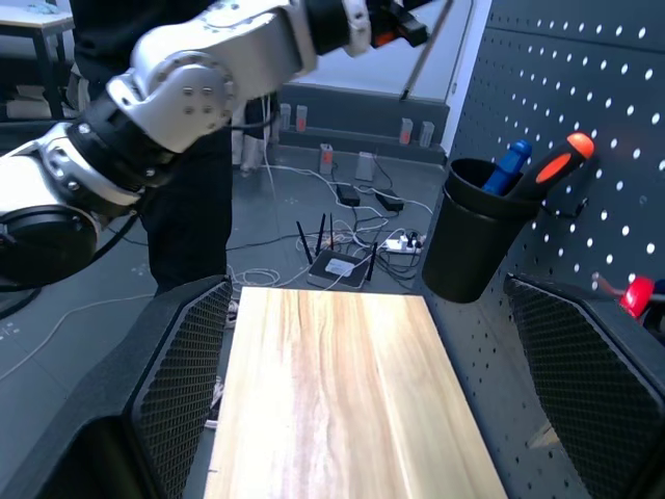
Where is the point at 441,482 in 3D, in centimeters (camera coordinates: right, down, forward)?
(10.5, 22.0, 38.8)

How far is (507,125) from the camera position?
47.3 cm

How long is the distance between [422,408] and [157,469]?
0.44 meters

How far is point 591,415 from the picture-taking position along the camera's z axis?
0.237 feet

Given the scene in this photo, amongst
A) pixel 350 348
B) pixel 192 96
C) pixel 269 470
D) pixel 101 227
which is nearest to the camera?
pixel 192 96

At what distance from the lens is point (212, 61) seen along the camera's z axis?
23.3 centimetres

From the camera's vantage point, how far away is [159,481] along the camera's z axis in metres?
0.06

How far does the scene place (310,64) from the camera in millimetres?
265

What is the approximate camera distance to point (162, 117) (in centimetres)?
24.3

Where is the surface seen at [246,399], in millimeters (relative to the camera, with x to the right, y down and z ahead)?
(-93, 162, 446)

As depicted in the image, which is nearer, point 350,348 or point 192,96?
point 192,96

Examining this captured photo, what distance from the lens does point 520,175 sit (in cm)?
35.4

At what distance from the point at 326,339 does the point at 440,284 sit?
18.9 centimetres

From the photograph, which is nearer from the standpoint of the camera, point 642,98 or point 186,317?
point 186,317

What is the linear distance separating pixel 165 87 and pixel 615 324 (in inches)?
9.52

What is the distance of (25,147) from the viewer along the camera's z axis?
10.01 inches

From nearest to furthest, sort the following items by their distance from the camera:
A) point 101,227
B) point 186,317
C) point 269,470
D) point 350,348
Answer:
point 186,317, point 101,227, point 269,470, point 350,348

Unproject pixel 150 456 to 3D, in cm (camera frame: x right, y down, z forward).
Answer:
(-2.8, 3.1, 6.1)

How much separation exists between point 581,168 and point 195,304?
365 millimetres

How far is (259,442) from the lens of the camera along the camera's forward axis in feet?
1.33

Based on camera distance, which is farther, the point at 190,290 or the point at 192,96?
the point at 192,96

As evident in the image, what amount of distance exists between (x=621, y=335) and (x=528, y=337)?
1.11 inches

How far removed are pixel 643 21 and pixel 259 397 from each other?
47.2 centimetres
